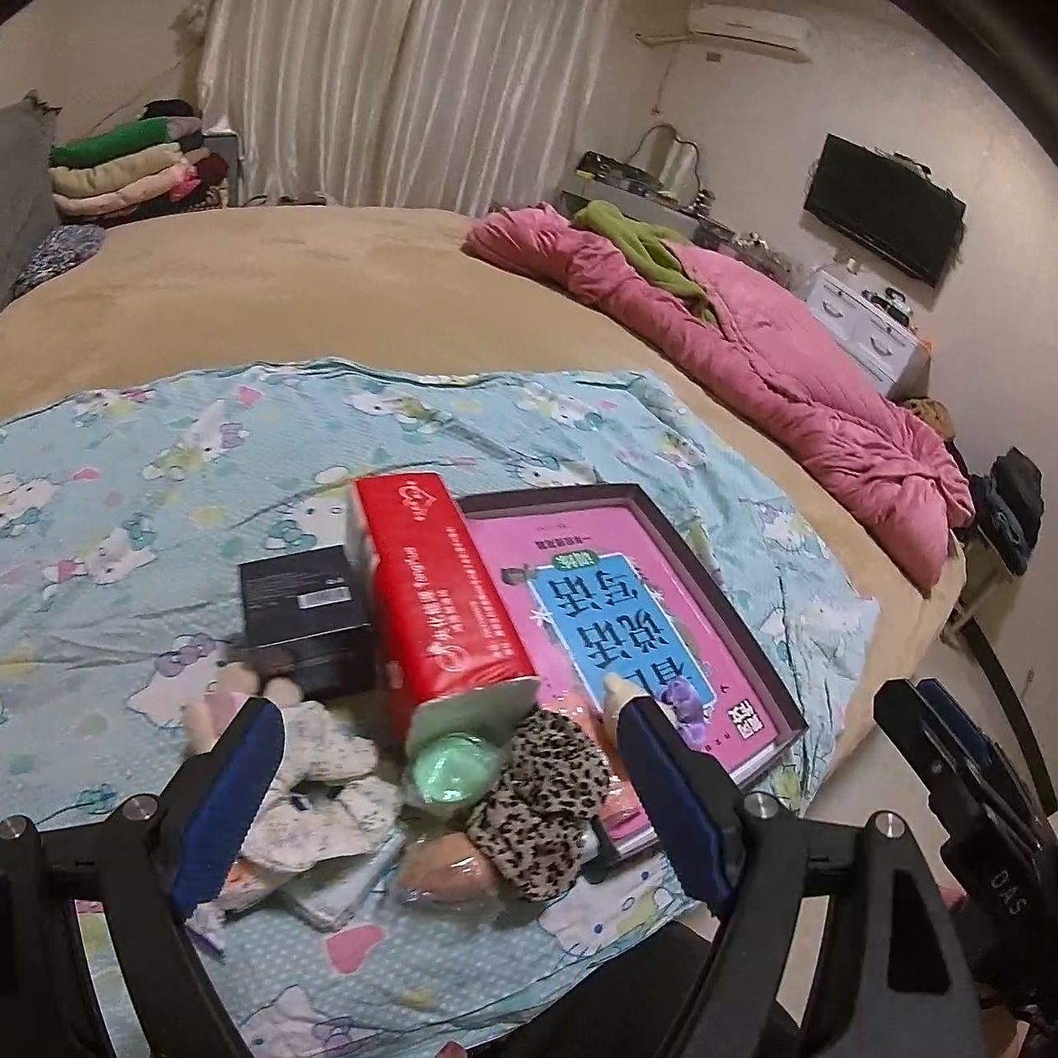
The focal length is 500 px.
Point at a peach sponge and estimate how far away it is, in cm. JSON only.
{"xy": [448, 872], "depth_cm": 22.4}
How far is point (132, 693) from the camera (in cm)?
28.4
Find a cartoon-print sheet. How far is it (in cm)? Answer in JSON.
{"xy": [53, 554], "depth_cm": 33.3}
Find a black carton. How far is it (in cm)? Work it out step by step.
Location: (305, 627)
Edge pixels: (243, 639), (369, 614)
Apparent size = sqrt((369 - 243)^2 + (639 - 614)^2) = 128 px
True size: about 7.6 cm
Depth = focal length * true size / apparent size = 500 * 7.6 / 128 = 29.7 cm
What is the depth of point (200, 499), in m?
0.41
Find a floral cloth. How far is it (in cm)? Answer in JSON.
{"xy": [317, 774], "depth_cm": 25.5}
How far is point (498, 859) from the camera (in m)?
0.23
